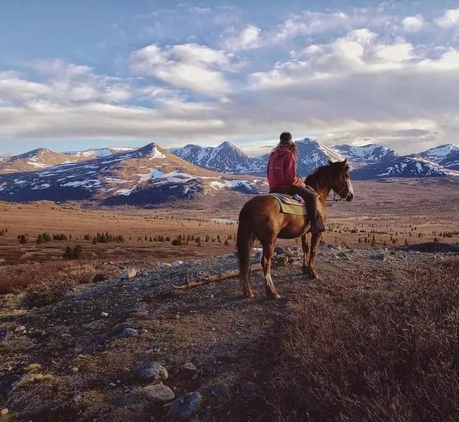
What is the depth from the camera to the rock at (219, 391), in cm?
513.3
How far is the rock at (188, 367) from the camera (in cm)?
589.8
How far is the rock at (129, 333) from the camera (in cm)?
727.0
